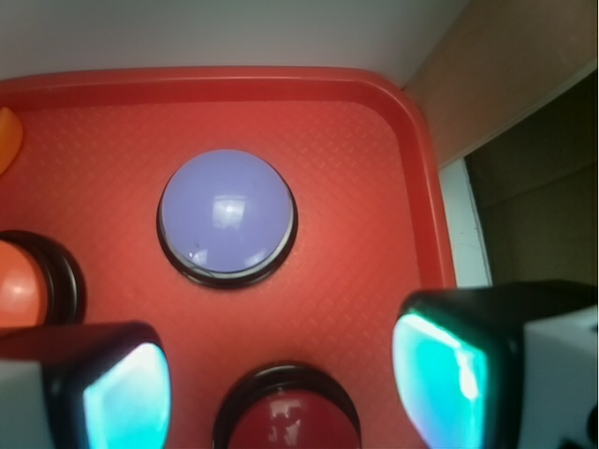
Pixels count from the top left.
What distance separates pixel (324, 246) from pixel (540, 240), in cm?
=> ~14.4 centimetres
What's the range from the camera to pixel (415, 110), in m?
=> Somewhere near 0.212 metres.
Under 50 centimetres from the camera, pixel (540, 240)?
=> yes
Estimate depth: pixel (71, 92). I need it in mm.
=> Somewhere near 195 millimetres.
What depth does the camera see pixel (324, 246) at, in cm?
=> Pixel (324, 246) sits about 20.2 centimetres away.
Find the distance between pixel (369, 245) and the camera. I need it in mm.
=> Roughly 206 millimetres from the viewpoint.
